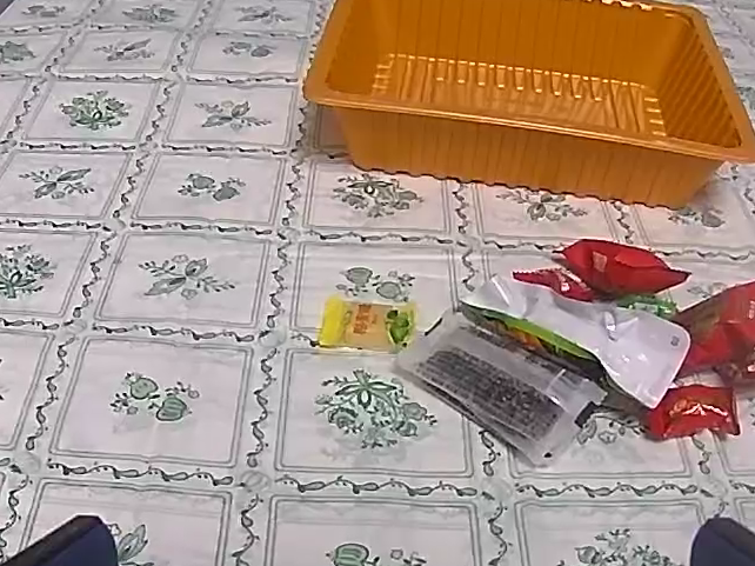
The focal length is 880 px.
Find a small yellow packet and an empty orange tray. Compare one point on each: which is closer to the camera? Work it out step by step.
Small yellow packet: pixel (365, 324), depth ≈ 42.7 cm
Empty orange tray: pixel (712, 86), depth ≈ 55.4 cm
Comparison: 42.7 < 55.4
Closer: small yellow packet
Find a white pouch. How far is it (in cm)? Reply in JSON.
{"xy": [617, 333], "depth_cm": 41.3}
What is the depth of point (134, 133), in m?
0.559
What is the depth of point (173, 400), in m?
0.390
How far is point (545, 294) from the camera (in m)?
0.432
